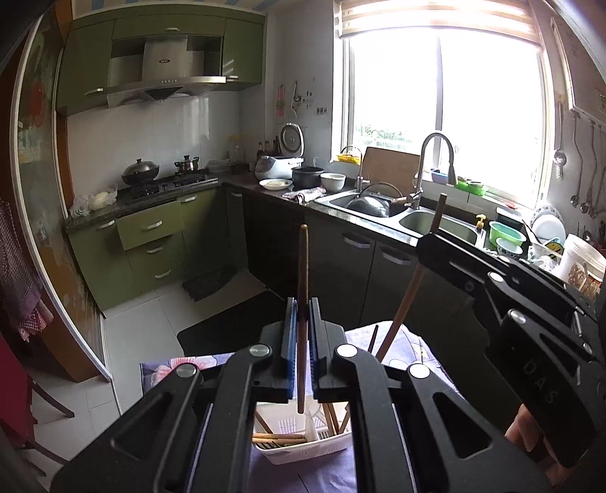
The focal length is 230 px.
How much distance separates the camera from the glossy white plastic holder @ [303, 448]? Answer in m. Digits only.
0.19

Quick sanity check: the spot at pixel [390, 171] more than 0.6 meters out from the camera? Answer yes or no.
Yes

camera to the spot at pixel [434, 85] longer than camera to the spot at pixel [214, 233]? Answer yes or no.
No

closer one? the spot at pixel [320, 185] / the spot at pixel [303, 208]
spot at pixel [303, 208]

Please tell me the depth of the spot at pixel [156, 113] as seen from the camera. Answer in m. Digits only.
1.52

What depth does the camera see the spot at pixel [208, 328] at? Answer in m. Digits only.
1.43

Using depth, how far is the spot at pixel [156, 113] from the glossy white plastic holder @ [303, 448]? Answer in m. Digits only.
2.33

